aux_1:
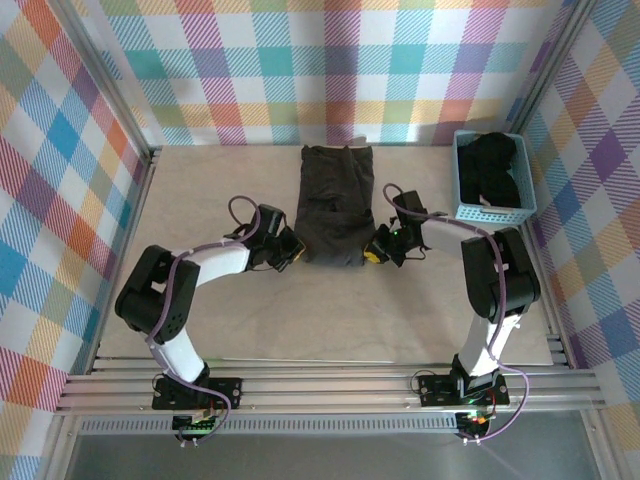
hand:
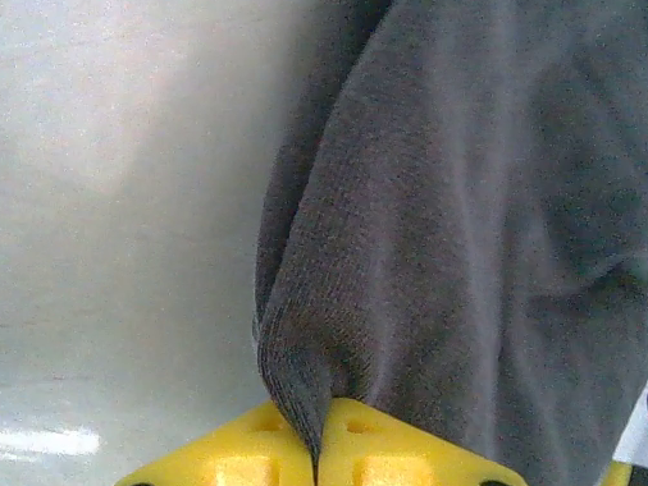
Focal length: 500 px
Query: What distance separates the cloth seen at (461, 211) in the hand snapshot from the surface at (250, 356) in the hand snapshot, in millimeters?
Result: Approximately 65 mm.
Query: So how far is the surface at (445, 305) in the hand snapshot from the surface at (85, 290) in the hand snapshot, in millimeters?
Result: Approximately 89 mm.
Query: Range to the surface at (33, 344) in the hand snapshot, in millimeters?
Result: Looks like 87 mm.
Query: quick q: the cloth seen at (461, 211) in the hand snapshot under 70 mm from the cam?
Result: nope
